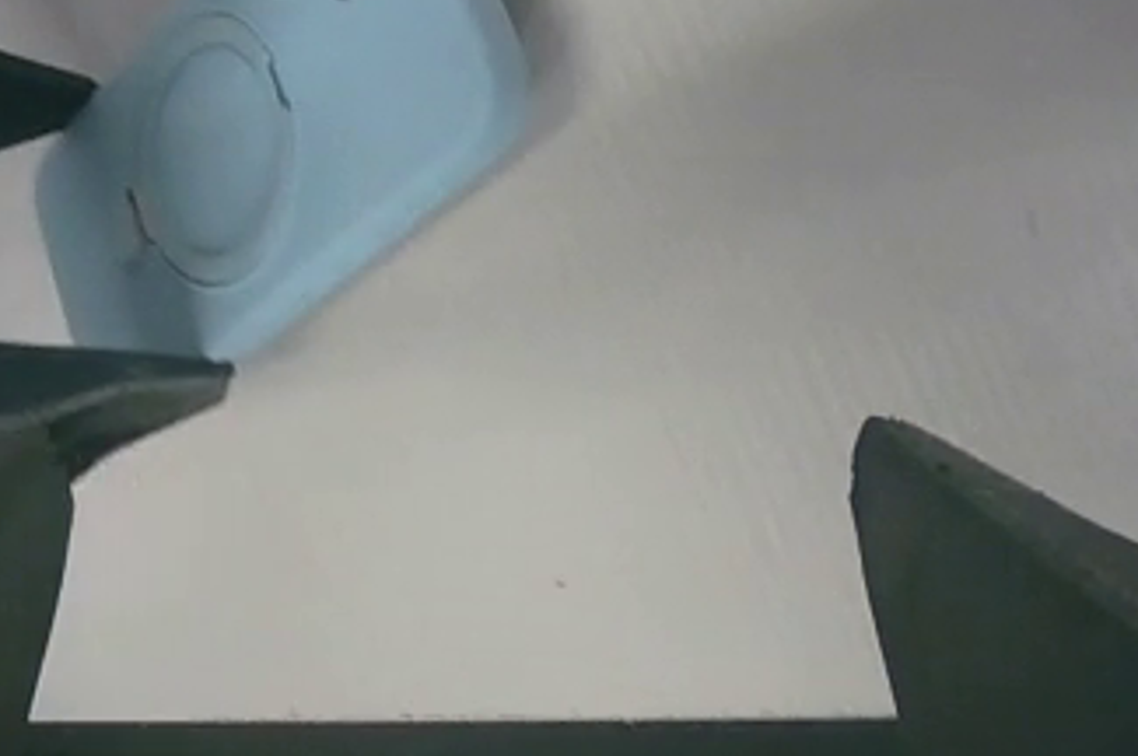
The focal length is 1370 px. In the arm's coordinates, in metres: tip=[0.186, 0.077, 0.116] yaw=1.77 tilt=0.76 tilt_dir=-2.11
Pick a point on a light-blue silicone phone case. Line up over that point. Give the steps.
Light-blue silicone phone case: at (309, 106)
Spot straight below the gripper: (828, 187)
Gap right in the image ≈ -0.096 m
Gap up in the image ≈ 0.004 m
Image right, in the arm's axes = (cos(yaw), sin(yaw)) = (cos(1.77), sin(1.77)) = (-0.198, 0.980)
Image up, in the arm's axes = (-sin(yaw), cos(yaw)) = (-0.980, -0.198)
Move = gap right × image right + gap up × image up = -0.096 × (-0.198, 0.980) + 0.004 × (-0.980, -0.198) = (0.015, -0.095) m
New position = tip + move = (0.186, 0.077) + (0.015, -0.095) = (0.201, -0.018) m
Distance to move = √(0.015² + (-0.095)²) = 0.096 m
Lined up to begin with (within 0.02 m)? 0.096 ≥ 0.02, so no
